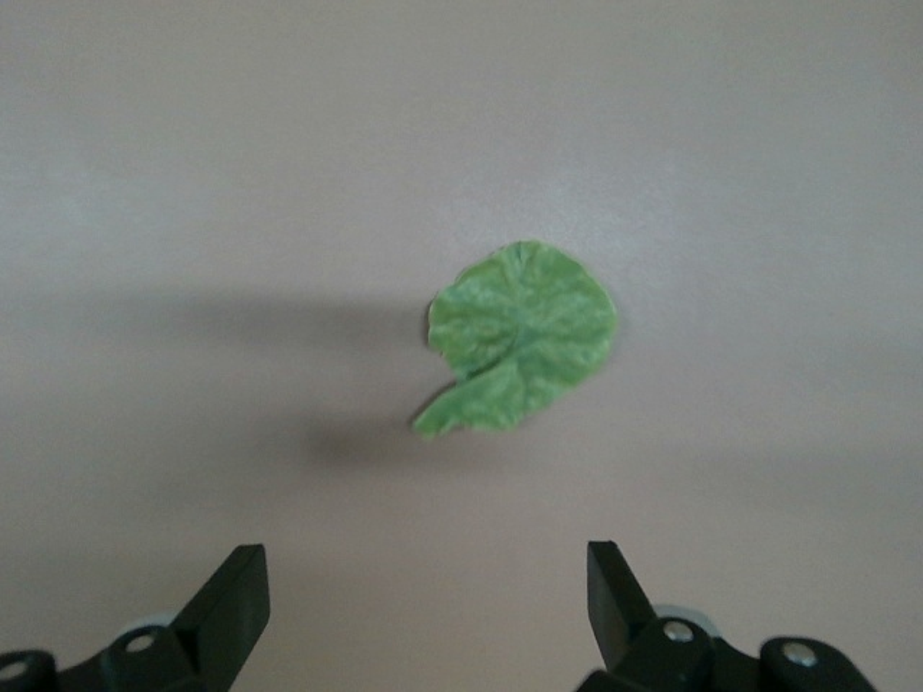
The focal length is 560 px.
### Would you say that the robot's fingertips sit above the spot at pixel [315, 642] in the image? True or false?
true

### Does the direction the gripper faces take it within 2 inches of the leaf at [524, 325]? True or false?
false

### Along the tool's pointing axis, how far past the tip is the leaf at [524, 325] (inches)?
7.8 inches

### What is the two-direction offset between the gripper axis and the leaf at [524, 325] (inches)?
right by 2.0 inches; up by 2.0 inches

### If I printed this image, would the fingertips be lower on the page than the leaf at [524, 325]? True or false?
true

